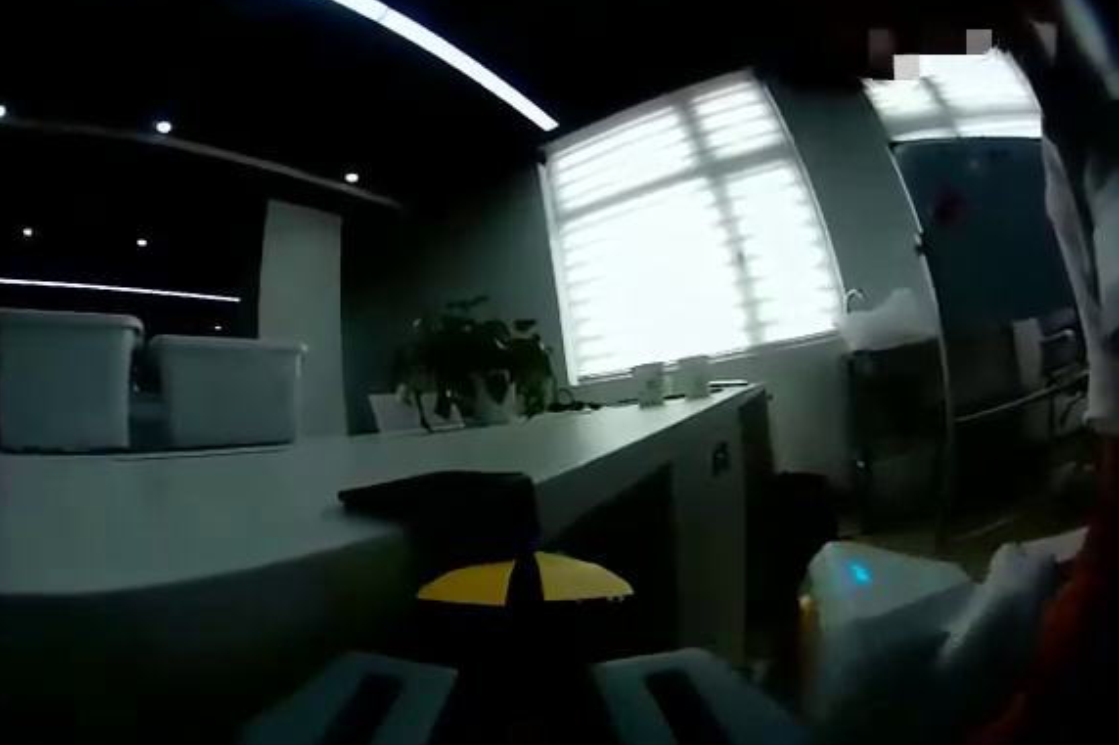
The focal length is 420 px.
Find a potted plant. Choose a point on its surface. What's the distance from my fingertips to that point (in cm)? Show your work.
Where the fingertips would meet: at (517, 518), depth ~ 12.4 cm
Potted plant: at (462, 358), depth ~ 99.5 cm
Forward = object depth - fingertip depth = 99.5 - 12.4 = 87.1 cm
Right of the fingertips ~ -14.9 cm
Down from the fingertips ~ -5.0 cm
Total distance = sqrt(forward**2 + right**2 + down**2) = sqrt(87.1**2 + (-14.9)**2 + (-5.0)**2) = 88.5 cm
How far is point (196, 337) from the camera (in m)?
0.681
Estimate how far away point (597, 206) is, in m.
2.672
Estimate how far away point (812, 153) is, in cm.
175.3
